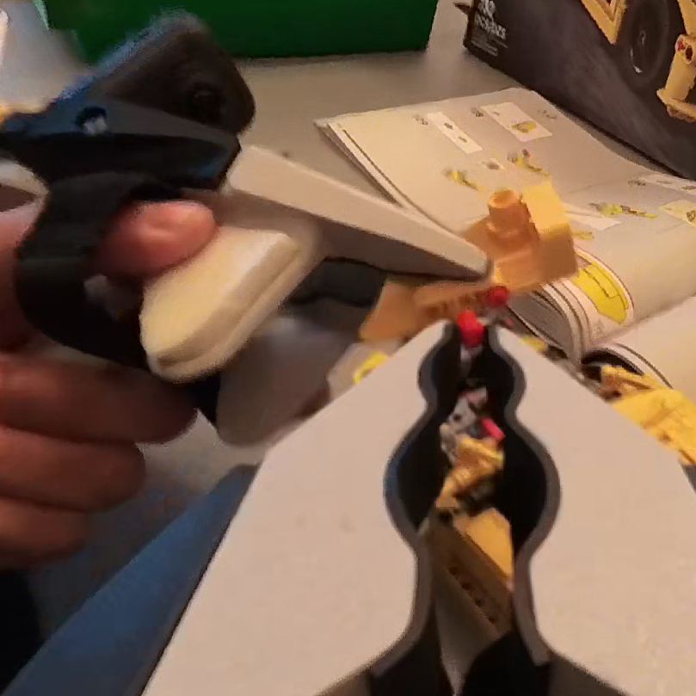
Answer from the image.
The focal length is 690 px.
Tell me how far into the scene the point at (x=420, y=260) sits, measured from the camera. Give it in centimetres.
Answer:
About 16.3 centimetres
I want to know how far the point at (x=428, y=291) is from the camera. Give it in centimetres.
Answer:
About 16.5 centimetres
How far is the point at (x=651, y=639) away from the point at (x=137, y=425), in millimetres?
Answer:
About 156 millimetres
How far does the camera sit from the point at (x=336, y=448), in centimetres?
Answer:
About 10.1 centimetres
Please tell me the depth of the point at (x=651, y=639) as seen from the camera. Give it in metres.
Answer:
About 0.064 metres
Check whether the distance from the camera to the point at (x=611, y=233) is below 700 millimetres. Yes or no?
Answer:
Yes
